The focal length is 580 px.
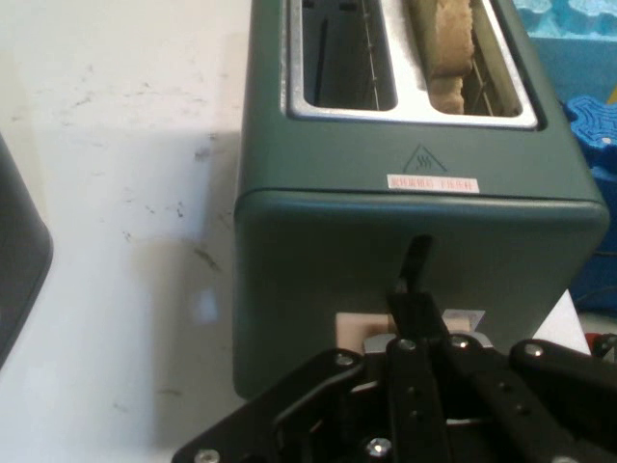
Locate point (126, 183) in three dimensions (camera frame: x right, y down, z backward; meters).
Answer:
(-0.120, -0.031, -0.385)

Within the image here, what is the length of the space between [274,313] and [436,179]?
8.2 centimetres

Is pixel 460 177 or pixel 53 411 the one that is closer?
pixel 460 177

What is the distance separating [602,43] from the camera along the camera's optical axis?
1005 millimetres

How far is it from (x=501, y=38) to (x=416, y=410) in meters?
0.19

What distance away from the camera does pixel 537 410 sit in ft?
0.35

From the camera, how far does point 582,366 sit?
132mm

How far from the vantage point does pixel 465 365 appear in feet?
0.43

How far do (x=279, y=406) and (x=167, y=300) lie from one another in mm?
224

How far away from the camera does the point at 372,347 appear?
14.7 centimetres

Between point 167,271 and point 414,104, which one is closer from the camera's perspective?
point 414,104

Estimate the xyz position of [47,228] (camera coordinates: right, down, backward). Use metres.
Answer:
(-0.159, -0.002, -0.357)

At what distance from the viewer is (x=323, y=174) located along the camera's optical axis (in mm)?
188

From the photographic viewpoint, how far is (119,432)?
282 mm

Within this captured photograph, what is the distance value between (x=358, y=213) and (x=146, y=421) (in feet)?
0.56

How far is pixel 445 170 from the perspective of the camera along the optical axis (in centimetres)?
19.4

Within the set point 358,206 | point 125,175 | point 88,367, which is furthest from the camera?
point 125,175
